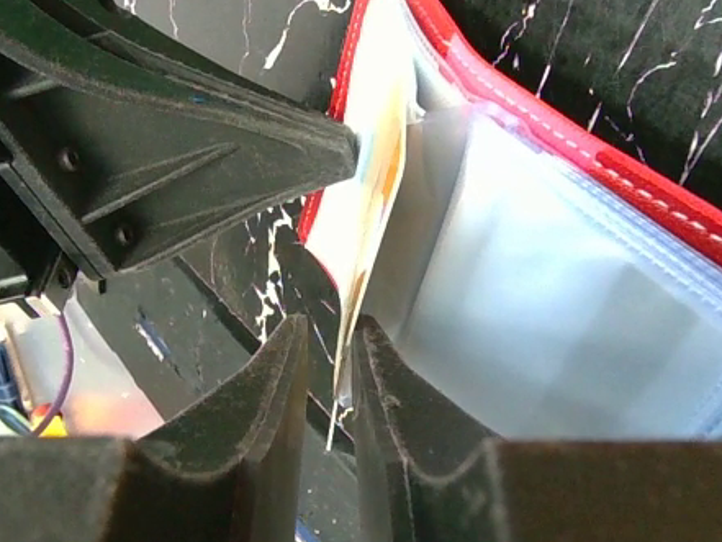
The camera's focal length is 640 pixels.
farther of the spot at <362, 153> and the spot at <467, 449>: The spot at <362, 153>
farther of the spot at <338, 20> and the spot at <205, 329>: The spot at <205, 329>
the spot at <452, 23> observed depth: 6.1 inches
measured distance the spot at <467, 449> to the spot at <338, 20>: 6.0 inches
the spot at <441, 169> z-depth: 6.0 inches
